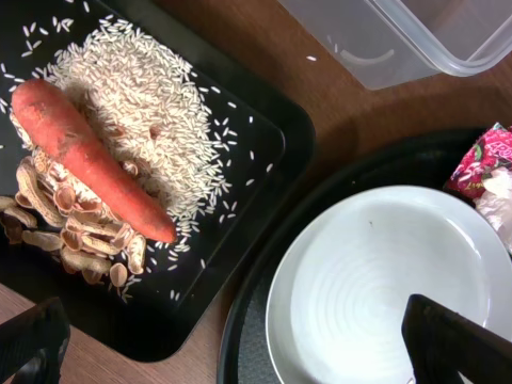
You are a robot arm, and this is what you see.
[request] If you were moving the carrot instead, would you move it right or left, as the camera sees it, to put it dead centre?
Options: right | left
[reply] right
[request] If the carrot were removed, would the number of items to the left of the gripper, from the camera's view, go down?
Options: no | yes
[reply] yes
[request] Would cropping away the right half of this picture keep the pale grey plate @ (x=387, y=288) in view?
Options: yes | no
[reply] no
